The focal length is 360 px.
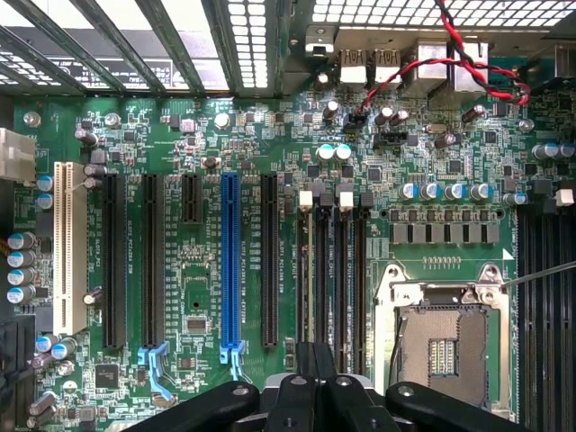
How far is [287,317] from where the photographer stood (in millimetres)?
193

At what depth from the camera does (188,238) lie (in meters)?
0.192

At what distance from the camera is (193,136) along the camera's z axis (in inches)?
7.57

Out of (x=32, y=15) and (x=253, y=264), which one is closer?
(x=32, y=15)

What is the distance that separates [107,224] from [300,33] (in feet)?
0.446

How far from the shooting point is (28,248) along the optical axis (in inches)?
7.28

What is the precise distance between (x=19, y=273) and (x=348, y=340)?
0.176m

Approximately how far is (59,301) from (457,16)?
8.99 inches

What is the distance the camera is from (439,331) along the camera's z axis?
0.641ft

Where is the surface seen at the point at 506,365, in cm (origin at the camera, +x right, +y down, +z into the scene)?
(12.3, 8.2, 19.8)

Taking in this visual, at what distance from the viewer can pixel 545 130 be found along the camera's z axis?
0.201 m

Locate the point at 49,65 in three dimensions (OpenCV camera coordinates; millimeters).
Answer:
(-106, -69, 156)

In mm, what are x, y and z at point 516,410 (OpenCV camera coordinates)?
(129, 108, 198)

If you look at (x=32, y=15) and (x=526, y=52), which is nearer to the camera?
(x=32, y=15)

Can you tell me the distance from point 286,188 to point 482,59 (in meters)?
0.114

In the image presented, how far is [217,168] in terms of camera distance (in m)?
0.193

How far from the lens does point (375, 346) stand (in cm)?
19.4

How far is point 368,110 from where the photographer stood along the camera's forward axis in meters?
0.196

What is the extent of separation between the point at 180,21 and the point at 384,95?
0.399 feet

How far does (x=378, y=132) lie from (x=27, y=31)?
0.200m
